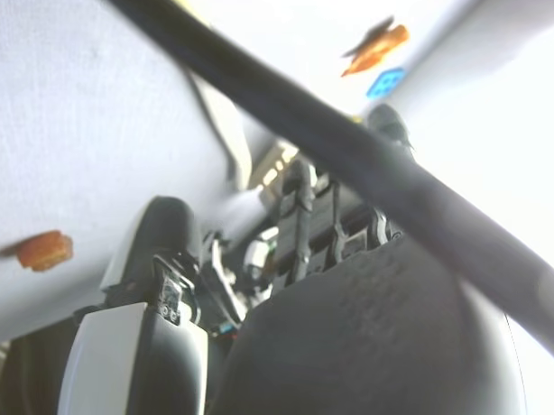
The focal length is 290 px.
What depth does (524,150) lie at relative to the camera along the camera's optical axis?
1.198 feet

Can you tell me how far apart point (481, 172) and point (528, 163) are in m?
0.059

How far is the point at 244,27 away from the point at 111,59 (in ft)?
0.290

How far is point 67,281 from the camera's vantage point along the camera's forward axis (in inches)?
18.24

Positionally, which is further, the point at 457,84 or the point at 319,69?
the point at 457,84

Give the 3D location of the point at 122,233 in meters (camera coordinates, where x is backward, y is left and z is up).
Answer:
(-0.406, 0.206, -0.035)

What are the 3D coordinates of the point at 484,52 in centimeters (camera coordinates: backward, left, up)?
(-34.0, -25.2, 18.9)

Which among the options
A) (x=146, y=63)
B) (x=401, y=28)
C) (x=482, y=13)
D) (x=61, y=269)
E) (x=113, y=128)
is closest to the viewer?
(x=146, y=63)

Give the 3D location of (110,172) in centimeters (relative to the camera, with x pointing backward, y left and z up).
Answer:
(-28.0, 15.2, 3.2)

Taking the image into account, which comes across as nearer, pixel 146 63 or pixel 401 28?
pixel 146 63

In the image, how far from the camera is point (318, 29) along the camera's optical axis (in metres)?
0.245

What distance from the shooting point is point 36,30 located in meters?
0.150

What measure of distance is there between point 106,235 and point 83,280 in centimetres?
16.3

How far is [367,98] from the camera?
411mm

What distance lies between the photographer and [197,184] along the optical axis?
1.281 ft

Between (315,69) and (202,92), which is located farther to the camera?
(315,69)

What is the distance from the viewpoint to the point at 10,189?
0.235m

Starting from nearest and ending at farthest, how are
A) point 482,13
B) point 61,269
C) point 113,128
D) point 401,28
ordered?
1. point 113,128
2. point 401,28
3. point 482,13
4. point 61,269

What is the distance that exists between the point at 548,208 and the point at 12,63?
1.857ft

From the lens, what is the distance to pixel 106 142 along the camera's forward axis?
0.800ft

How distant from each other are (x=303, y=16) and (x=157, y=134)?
0.509 ft

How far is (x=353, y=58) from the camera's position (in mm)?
305

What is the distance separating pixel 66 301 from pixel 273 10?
0.593 meters
